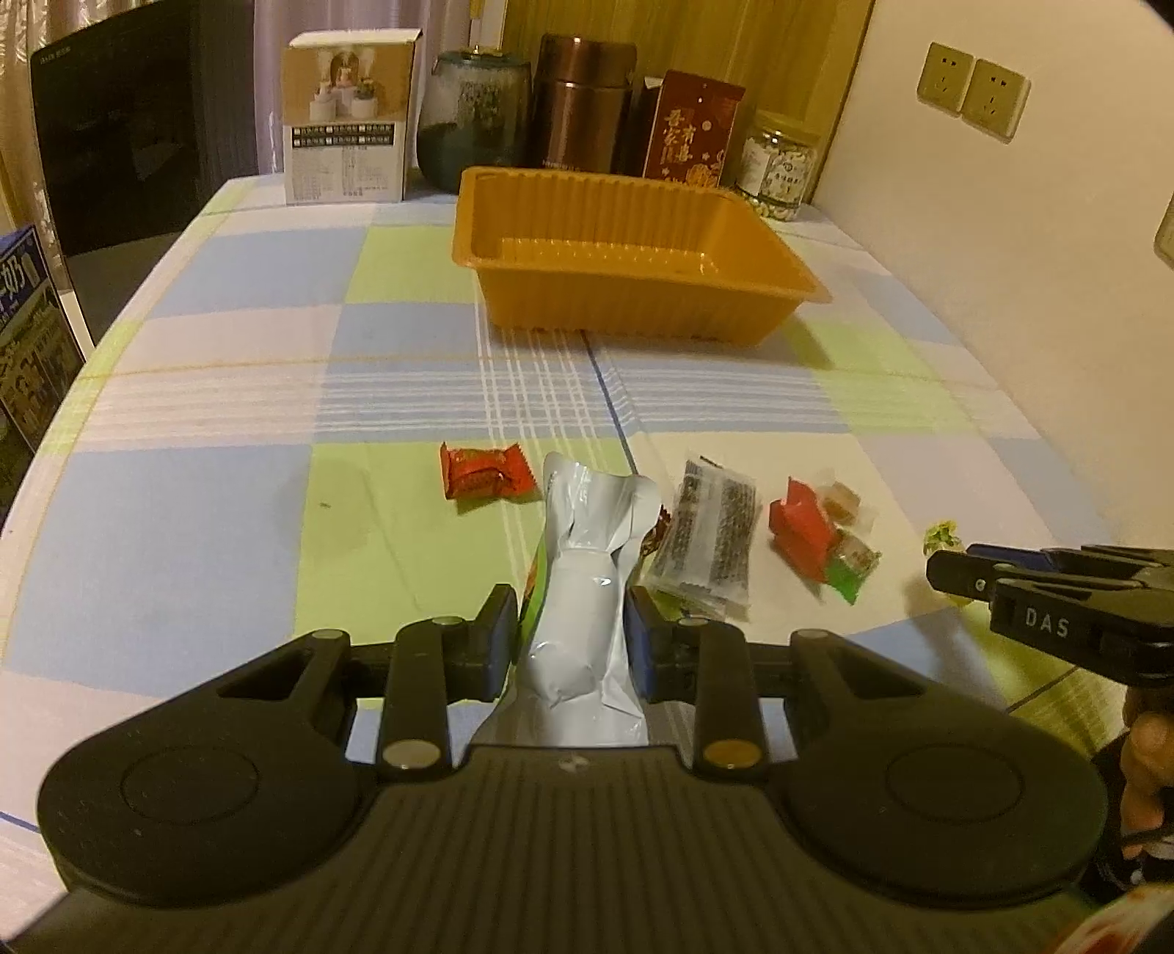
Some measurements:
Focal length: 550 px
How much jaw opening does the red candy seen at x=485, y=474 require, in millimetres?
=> 26 mm
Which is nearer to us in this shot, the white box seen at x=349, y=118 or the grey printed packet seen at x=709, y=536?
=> The grey printed packet
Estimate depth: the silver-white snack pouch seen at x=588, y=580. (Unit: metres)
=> 0.145 m
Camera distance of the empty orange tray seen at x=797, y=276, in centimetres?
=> 39.0 cm
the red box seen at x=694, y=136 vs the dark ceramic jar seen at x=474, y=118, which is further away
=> The red box
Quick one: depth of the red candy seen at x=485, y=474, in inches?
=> 10.5 in
